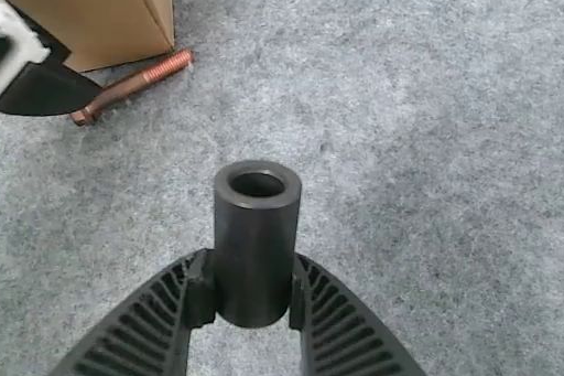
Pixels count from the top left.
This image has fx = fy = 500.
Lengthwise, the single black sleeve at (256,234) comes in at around 1.6 in.
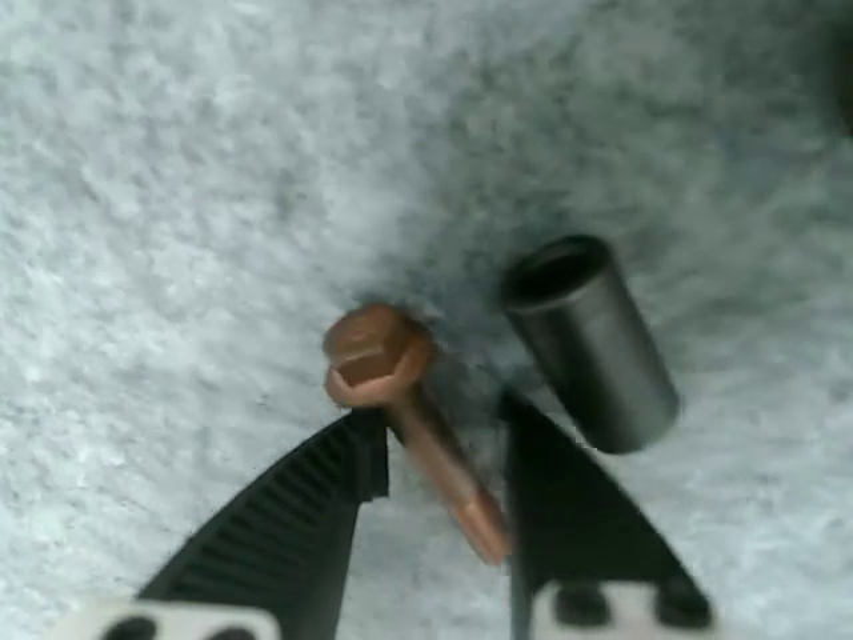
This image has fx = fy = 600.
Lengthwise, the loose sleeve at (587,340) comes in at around 1.4 in.
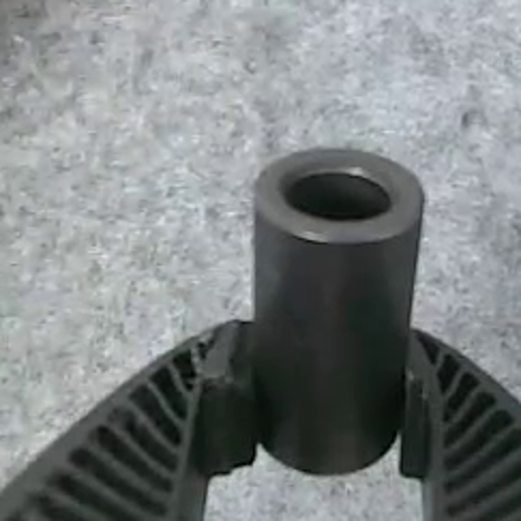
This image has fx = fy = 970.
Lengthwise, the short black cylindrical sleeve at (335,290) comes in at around 1.7 in.
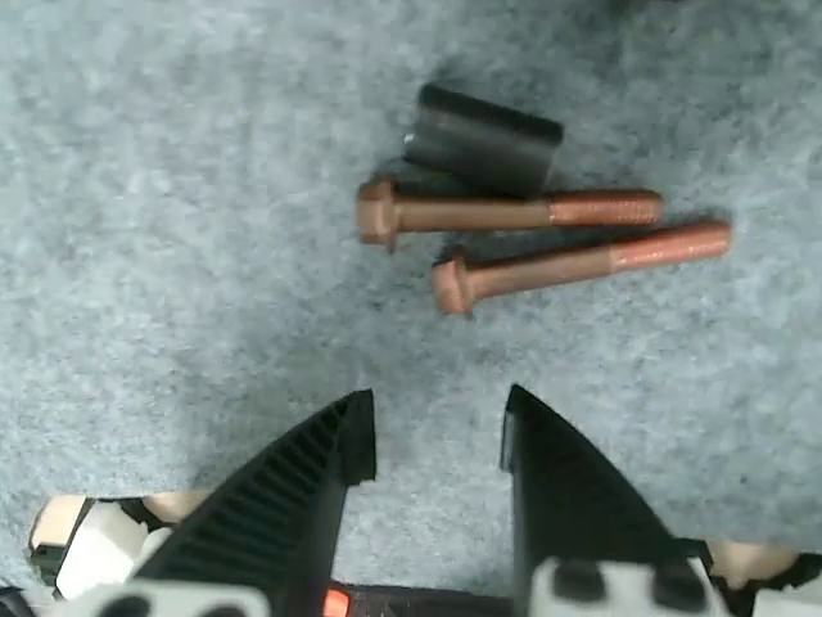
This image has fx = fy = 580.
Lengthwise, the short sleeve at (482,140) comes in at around 1.2 in.
